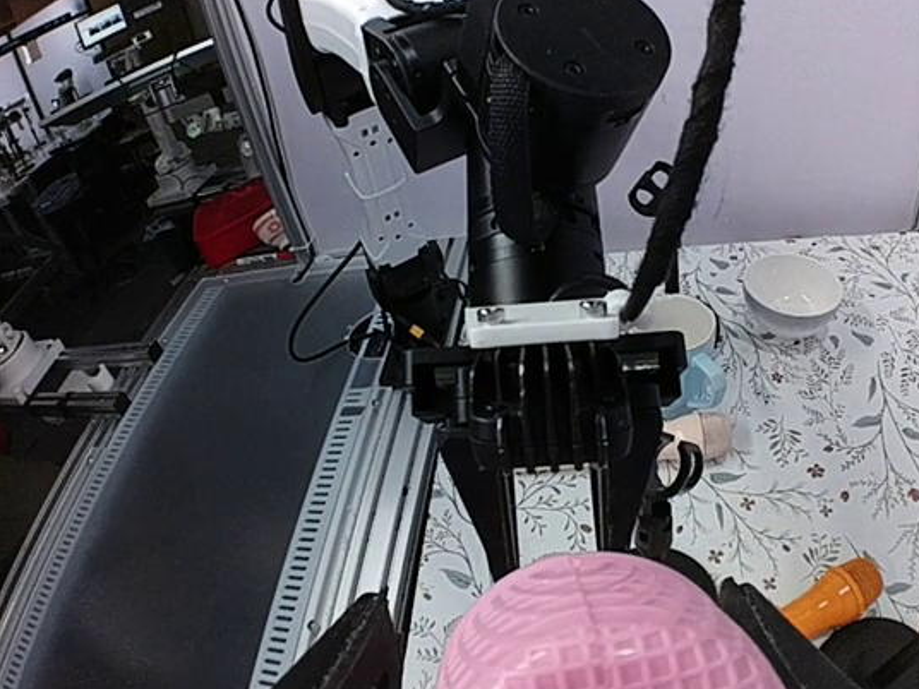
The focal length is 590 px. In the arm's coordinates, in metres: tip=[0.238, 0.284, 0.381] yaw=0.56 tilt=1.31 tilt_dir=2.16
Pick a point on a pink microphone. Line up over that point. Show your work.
Pink microphone: pixel (597, 641)
Where the gripper would land: (555, 618)
Gap right in the picture ≈ 0.009 m
Gap up in the picture ≈ -0.016 m
Picture right, in the arm's axes = (cos(yaw), sin(yaw)) = (cos(0.56), sin(0.56)) = (0.847, 0.531)
Picture up, in the arm's axes = (-sin(yaw), cos(yaw)) = (-0.531, 0.847)
Move = gap right × picture right + gap up × picture up = 0.009 × (0.847, 0.531) + (-0.016) × (-0.531, 0.847) = (0.016, -0.009) m
New position = tip + move = (0.238, 0.284) + (0.016, -0.009) = (0.254, 0.275) m
Length of the move = √(0.016² + (-0.009)²) = 0.018 m
Lined up before moving (within 0.02 m)? 0.018 < 0.02, so yes
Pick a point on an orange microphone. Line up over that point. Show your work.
Orange microphone: pixel (847, 590)
Where the gripper would land: (555, 618)
Gap right in the picture ≈ 0.194 m
Gap up in the picture ≈ 0.115 m
Picture right, in the arm's axes = (cos(yaw), sin(yaw)) = (cos(0.56), sin(0.56)) = (0.847, 0.531)
Picture up, in the arm's axes = (-sin(yaw), cos(yaw)) = (-0.531, 0.847)
Move = gap right × picture right + gap up × picture up = 0.194 × (0.847, 0.531) + 0.115 × (-0.531, 0.847) = (0.103, 0.200) m
New position = tip + move = (0.238, 0.284) + (0.103, 0.200) = (0.341, 0.484) m
Length of the move = √(0.103² + 0.200²) = 0.225 m
Lined up before moving (within 0.02 m)? 0.225 ≥ 0.02, so no
